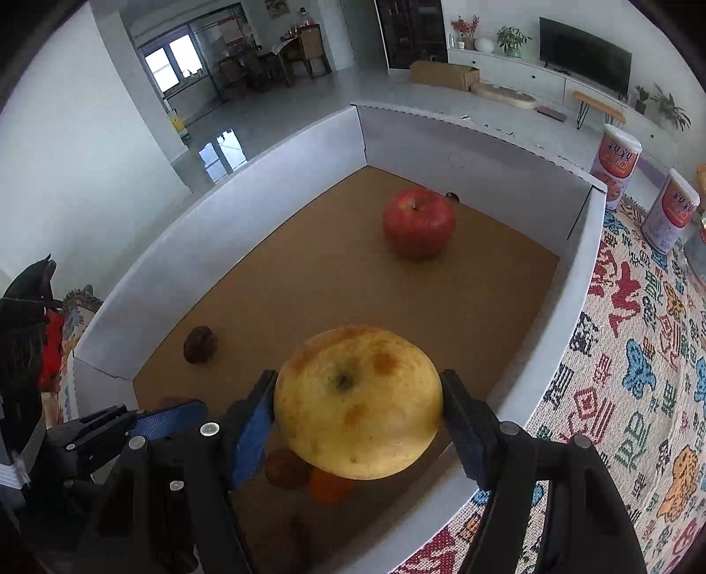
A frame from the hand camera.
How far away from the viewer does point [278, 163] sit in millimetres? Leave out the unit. 259
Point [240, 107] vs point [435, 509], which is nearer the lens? point [435, 509]
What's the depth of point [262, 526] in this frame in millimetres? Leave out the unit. 139
